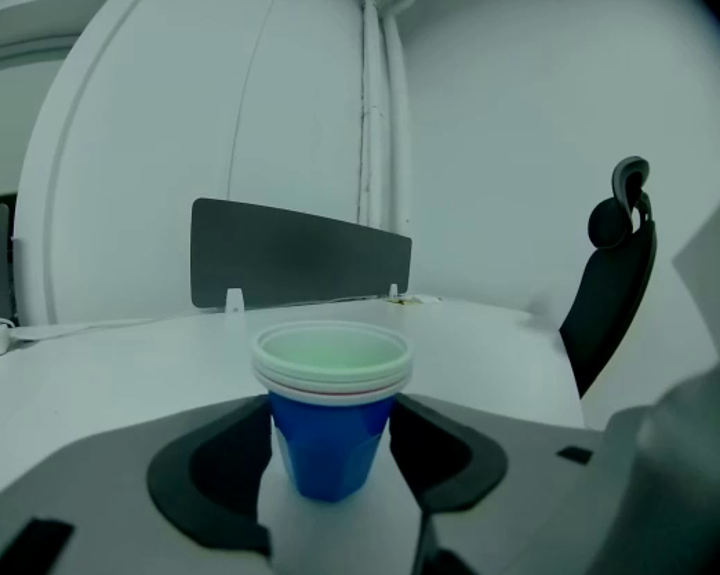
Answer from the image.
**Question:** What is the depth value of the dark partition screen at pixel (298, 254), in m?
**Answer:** roughly 0.523m

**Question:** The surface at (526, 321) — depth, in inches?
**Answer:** roughly 22.2in

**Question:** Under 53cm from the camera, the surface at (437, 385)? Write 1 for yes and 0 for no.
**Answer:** 1

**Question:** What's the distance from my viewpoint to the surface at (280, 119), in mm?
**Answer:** roughly 543mm

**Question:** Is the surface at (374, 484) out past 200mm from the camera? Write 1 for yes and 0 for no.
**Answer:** 0

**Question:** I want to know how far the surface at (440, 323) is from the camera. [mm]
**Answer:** roughly 493mm

